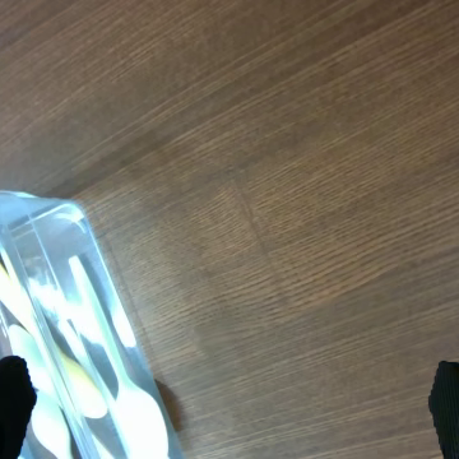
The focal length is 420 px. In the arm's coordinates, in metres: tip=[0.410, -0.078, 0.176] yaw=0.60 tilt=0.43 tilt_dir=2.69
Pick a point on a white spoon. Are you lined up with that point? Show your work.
White spoon: pixel (134, 407)
Going straight down, the gripper lands at: (295, 266)
Gap right in the picture ≈ -0.114 m
Gap up in the picture ≈ -0.108 m
Picture right, in the arm's axes = (cos(yaw), sin(yaw)) = (cos(0.60), sin(0.60)) = (0.825, 0.565)
Picture up, in the arm's axes = (-sin(yaw), cos(yaw)) = (-0.565, 0.825)
Move = gap right × picture right + gap up × picture up = -0.114 × (0.825, 0.565) + (-0.108) × (-0.565, 0.825) = (-0.033, -0.154) m
New position = tip + move = (0.410, -0.078) + (-0.033, -0.154) = (0.377, -0.232) m
Length of the move = √((-0.033)² + (-0.154)²) = 0.157 m
Lined up (within 0.02 m)? 0.157 ≥ 0.02, so no
